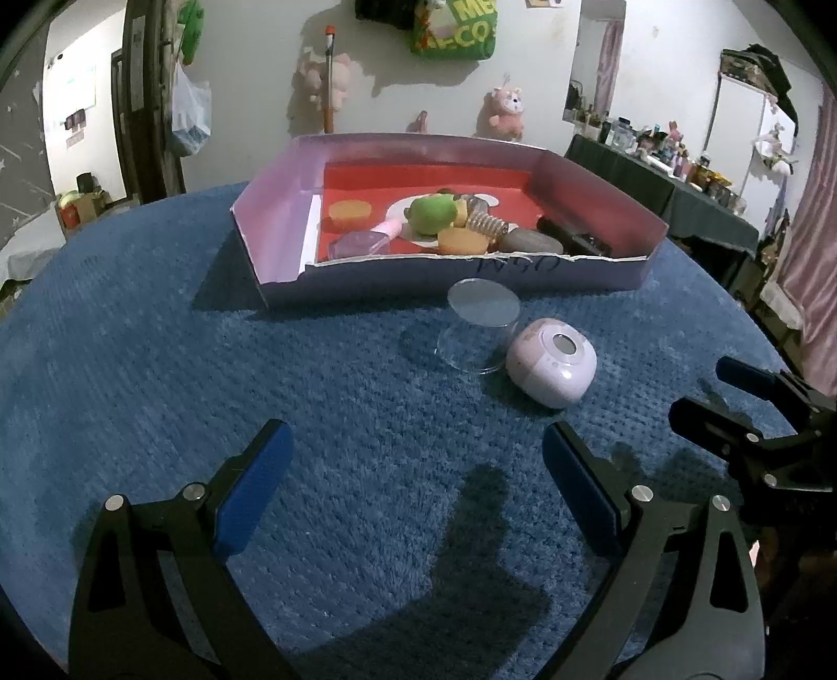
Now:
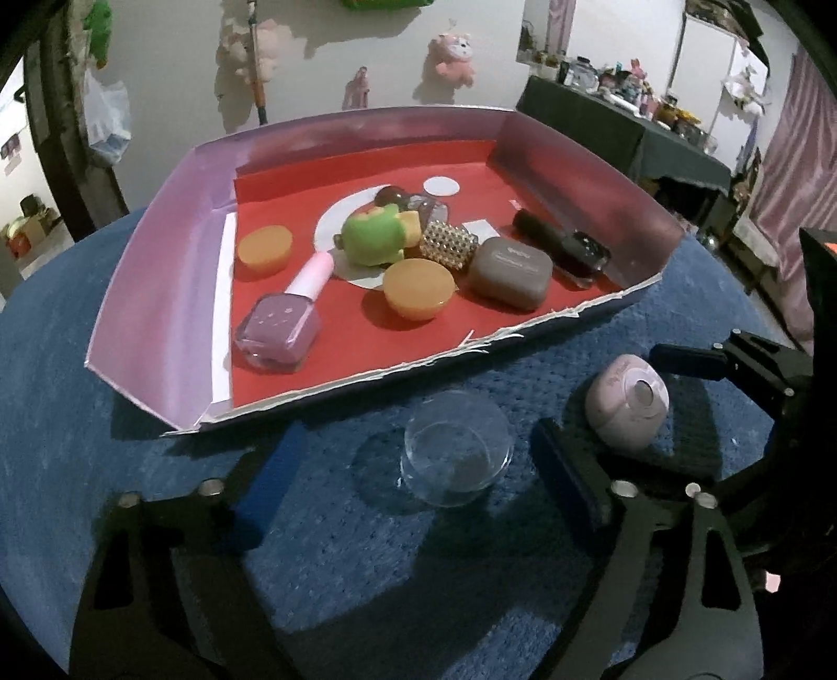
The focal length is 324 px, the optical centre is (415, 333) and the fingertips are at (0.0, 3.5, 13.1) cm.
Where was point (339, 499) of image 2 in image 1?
[386, 354]
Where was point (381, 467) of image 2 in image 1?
[423, 341]
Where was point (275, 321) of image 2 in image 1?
[361, 240]
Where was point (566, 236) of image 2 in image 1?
[576, 234]
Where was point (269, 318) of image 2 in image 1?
[356, 239]
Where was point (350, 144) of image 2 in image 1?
[417, 159]
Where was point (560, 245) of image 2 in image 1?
[571, 238]
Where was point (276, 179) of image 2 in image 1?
[356, 175]
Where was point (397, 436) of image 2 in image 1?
[437, 325]
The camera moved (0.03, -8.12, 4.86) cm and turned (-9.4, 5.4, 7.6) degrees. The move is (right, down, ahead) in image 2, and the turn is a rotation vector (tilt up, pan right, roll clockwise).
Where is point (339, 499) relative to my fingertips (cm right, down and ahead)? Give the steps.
Same point in image 1: (386, 354)
Lens distortion: too large to triangulate
Depth by eye ≈ 11.7 cm
Right of the camera ≈ -3.1 cm
Down from the camera ≈ 6.8 cm
Offset = (right, down, depth) − fingertips = (-3.1, 6.8, 11.7) − (0.0, 3.5, 13.1) = (-3.1, 3.3, -1.4) cm
Would closing now pinch that exact spot? no
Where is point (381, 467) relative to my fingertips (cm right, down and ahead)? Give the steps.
Same point in image 1: (423, 341)
Lens distortion: small
Without the rotation = (423, 341) rotated by (9.4, -5.4, -7.6) degrees = (390, 289)
Parallax in y = 289 − 467 = -178 px
Pixels from centre = 289 − 333 = -44 px
Depth = (focal length × move down − pixels from centre × move ahead) / parallax = (324 × (-8.12) − (-44) × 4.86) / (-178) = (-2630.88 − (-213.84)) / (-178) = -2417.04 / (-178) = 13.6 cm
Right of the camera ≈ -1.5 cm
Down from the camera ≈ 6.0 cm
Offset = (right, down, depth) − fingertips = (-1.5, 6.0, 13.6) − (0.0, 3.5, 13.1) = (-1.5, 2.5, 0.5) cm
Would closing now pinch that exact spot? no
